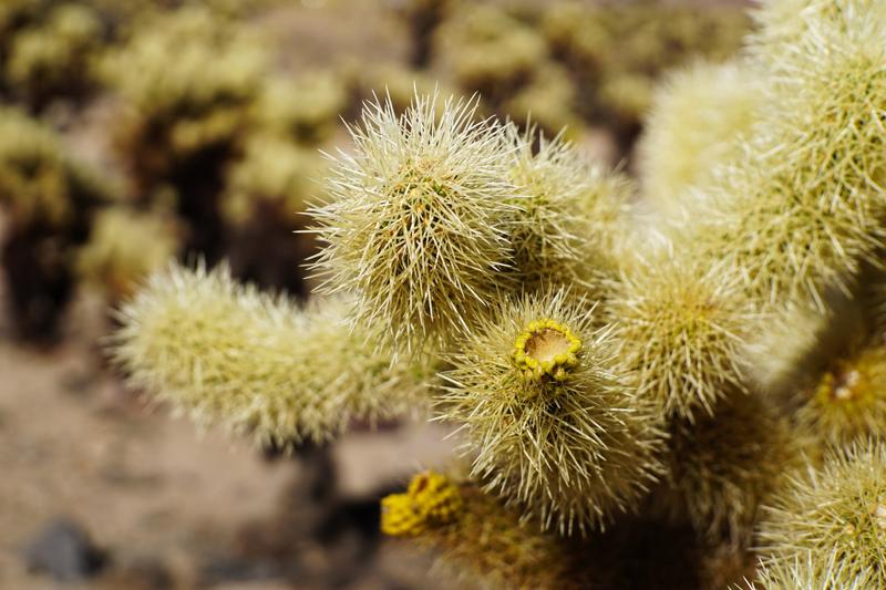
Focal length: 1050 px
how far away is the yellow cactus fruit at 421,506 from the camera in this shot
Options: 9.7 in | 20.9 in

9.7 in

